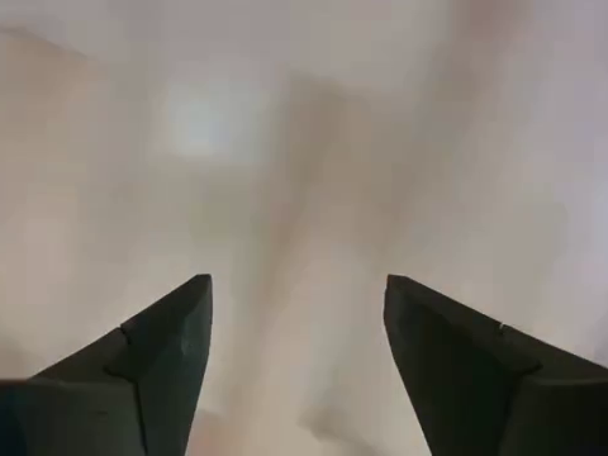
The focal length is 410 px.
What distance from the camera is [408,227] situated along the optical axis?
178mm

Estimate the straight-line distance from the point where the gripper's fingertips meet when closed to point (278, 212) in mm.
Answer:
67

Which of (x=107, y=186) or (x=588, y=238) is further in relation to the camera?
(x=588, y=238)

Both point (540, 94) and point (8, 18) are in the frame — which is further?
point (540, 94)

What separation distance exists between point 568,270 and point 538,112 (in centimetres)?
7.0

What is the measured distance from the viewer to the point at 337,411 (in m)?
0.195

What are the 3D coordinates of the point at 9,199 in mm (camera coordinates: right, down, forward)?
(-120, -12, 157)

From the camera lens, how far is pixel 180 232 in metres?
0.168

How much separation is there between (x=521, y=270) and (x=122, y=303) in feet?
0.571

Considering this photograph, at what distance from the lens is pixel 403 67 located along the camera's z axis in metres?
0.163

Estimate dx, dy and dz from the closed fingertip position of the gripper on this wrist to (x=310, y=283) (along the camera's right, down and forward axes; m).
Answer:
(0.002, 0.005, 0.069)

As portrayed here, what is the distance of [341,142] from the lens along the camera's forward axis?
0.167 metres

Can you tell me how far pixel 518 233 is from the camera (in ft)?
0.600

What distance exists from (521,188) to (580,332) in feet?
0.247

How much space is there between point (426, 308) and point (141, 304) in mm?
130

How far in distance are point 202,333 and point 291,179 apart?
9.0cm

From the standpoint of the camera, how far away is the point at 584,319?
0.196 m

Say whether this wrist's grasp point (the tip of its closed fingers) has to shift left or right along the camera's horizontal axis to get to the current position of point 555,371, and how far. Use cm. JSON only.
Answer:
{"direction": "right", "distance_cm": 3.6}

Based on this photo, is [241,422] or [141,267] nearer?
[141,267]

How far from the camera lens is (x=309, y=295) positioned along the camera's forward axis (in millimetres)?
180

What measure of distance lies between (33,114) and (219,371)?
13.3cm

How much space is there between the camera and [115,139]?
0.157 m

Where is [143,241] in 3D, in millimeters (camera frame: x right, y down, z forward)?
(-67, 6, 167)

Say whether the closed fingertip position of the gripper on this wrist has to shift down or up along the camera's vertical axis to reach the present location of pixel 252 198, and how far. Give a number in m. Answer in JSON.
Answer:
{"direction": "up", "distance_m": 0.031}

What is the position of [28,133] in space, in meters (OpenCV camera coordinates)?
(-0.109, -0.037, 0.153)
